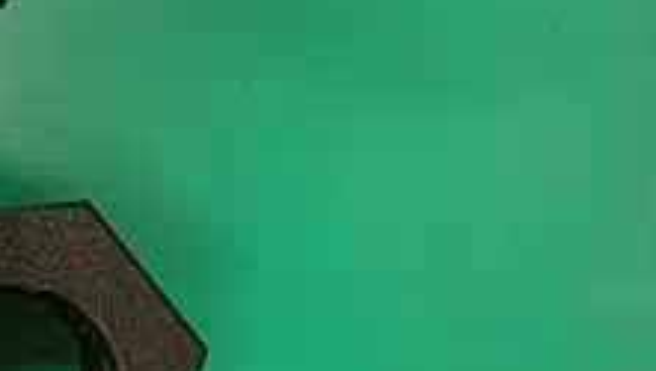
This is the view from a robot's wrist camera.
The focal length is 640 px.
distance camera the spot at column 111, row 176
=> About 235mm.
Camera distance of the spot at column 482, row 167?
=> Looks like 315mm.
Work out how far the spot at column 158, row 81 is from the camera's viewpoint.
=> Roughly 250mm from the viewpoint.
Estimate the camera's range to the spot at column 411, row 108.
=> Close to 302mm.
